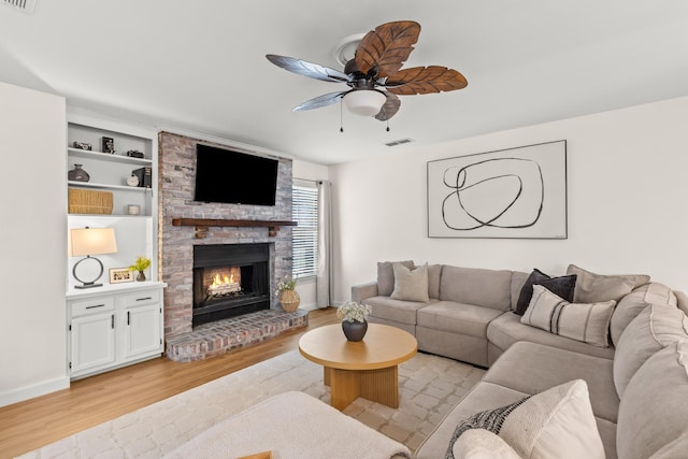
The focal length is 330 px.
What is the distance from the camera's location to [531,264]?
12.3 ft

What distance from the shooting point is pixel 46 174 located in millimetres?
2852

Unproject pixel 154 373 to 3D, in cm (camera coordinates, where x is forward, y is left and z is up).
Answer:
(318, 184, -140)

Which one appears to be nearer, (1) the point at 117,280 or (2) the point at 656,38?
(2) the point at 656,38

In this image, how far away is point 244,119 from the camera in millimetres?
3459

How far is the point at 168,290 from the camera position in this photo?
3.72 m

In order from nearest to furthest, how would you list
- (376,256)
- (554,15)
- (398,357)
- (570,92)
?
(554,15) → (398,357) → (570,92) → (376,256)

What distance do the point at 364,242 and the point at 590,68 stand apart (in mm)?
3585

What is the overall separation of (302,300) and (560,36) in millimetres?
4656

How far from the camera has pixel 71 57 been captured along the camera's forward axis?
7.32 ft

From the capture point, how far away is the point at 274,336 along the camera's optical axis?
420 cm

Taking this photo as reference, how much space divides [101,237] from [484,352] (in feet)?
12.7

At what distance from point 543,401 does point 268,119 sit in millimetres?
3299

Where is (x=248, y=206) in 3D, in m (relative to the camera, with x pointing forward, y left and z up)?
(4.57, 1.33, 0.32)

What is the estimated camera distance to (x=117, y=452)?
204cm

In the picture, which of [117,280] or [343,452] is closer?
[343,452]

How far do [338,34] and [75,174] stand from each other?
9.73 ft

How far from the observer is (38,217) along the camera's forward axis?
2801 millimetres

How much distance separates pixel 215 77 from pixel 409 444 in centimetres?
293

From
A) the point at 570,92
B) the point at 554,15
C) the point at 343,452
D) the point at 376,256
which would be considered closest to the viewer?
the point at 343,452

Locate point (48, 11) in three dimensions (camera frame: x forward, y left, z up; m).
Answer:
(1.76, 1.59, 1.17)

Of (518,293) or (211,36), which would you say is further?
(518,293)

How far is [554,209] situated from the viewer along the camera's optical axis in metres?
3.57
